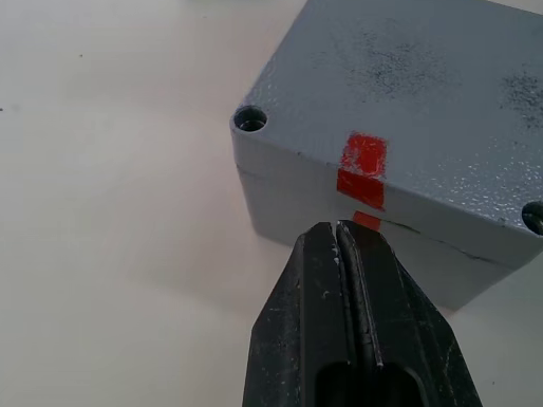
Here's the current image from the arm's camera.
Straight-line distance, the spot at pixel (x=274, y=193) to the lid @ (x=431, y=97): 4.2 cm.
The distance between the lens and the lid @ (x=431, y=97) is 9.0 cm.
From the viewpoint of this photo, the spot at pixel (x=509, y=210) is 7.5 cm away.
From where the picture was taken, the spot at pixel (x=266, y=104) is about 9.0 cm away.
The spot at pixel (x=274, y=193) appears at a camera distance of 10.0 cm.
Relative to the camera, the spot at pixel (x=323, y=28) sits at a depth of 10.2 cm.
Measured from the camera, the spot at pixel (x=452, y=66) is 9.5 cm away.
